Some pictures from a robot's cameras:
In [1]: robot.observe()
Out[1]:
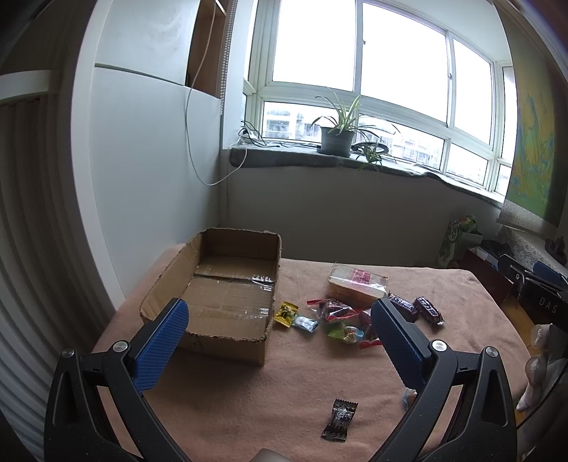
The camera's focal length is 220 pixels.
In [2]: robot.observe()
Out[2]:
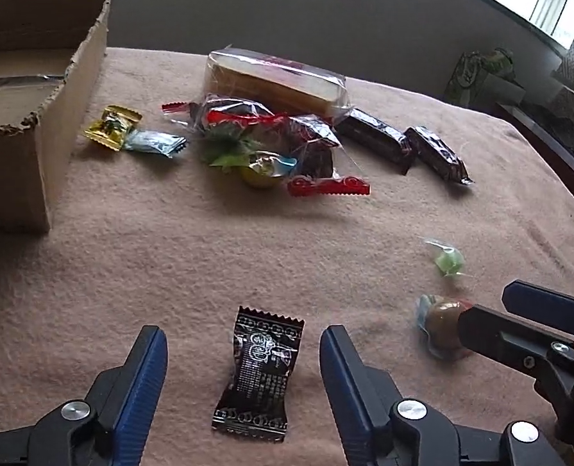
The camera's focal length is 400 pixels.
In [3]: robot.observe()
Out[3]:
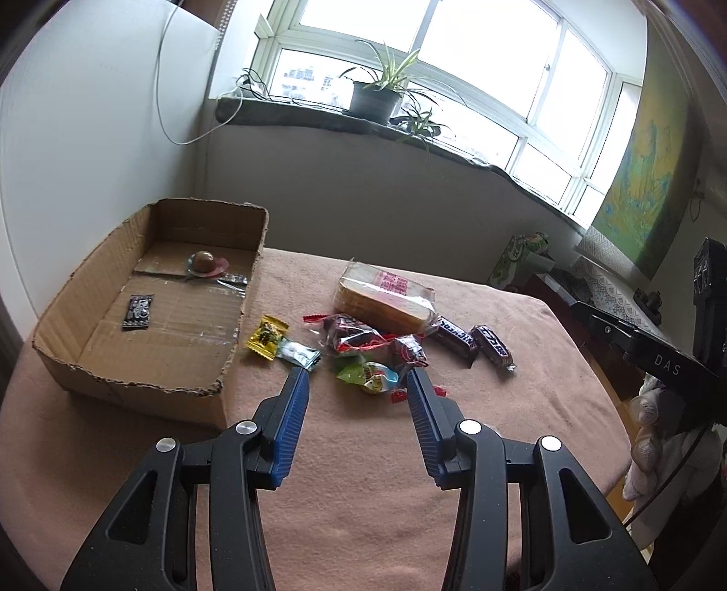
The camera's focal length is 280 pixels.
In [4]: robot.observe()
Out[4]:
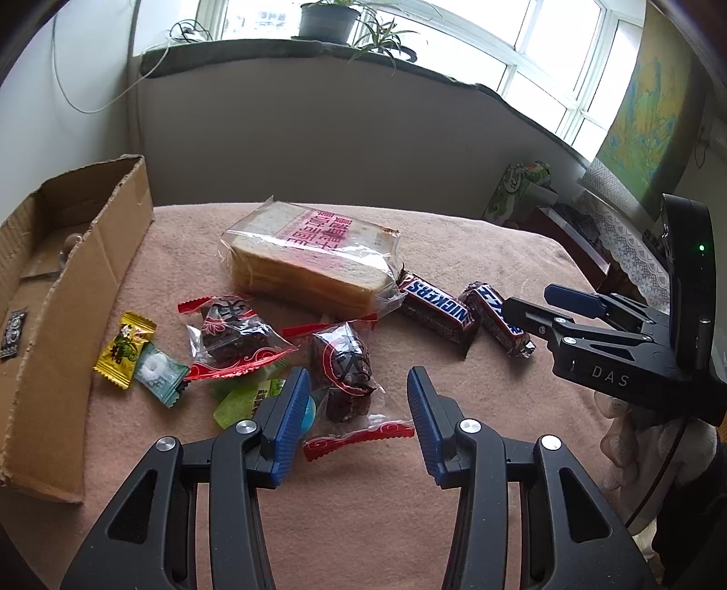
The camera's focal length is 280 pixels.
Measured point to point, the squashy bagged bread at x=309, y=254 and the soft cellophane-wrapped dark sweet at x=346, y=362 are 7.2 cm apart.
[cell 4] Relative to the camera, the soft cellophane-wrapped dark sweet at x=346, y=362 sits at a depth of 13.0 cm.
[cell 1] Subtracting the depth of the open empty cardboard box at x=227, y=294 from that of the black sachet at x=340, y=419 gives -18.6 cm.
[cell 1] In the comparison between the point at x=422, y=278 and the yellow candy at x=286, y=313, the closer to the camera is the yellow candy at x=286, y=313.
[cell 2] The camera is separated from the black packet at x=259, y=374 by 14.5 cm.
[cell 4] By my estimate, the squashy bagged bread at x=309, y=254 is 16.5 cm from the camera.
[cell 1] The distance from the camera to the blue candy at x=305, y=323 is 30.9 cm.
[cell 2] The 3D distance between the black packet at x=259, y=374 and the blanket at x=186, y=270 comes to 6.3 cm.
